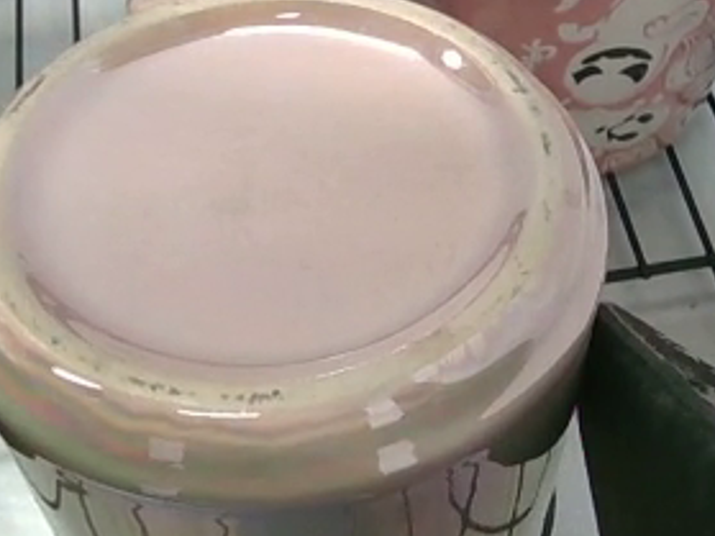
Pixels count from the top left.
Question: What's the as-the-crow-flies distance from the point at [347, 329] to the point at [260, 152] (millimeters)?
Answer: Around 27 mm, point to point.

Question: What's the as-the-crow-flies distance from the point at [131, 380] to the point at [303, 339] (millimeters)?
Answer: Around 18 mm, point to point.

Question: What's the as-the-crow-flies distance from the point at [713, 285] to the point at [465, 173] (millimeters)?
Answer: Around 159 mm, point to point.

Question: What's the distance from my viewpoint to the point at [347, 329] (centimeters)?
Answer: The camera is 10.8 cm from the point at [347, 329].

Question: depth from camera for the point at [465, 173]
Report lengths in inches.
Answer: The depth is 4.7 in.

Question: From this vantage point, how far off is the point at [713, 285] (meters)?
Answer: That's 0.258 m.

